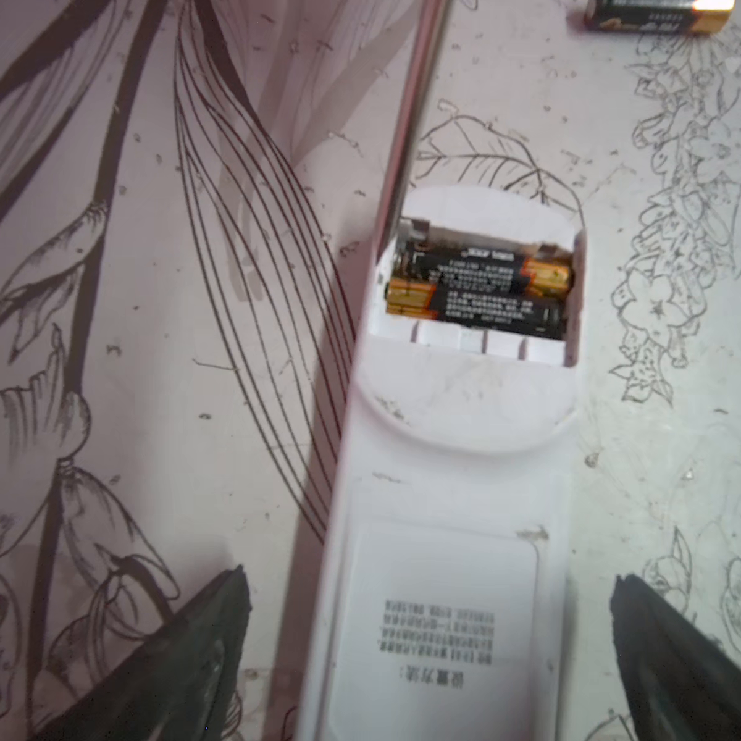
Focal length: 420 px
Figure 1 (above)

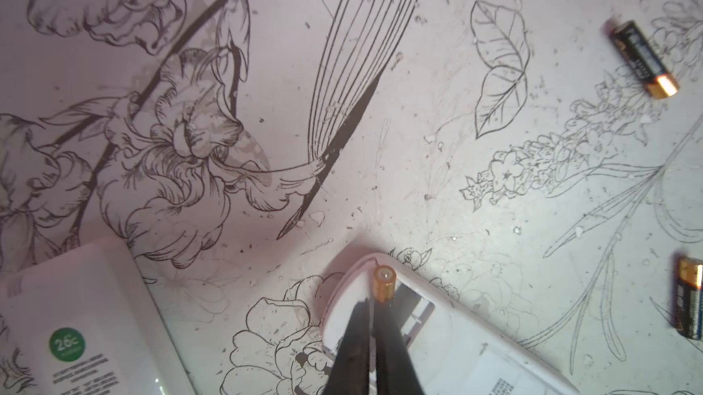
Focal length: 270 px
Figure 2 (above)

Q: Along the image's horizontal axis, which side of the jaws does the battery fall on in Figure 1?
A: Right
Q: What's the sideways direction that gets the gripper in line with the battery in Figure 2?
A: Right
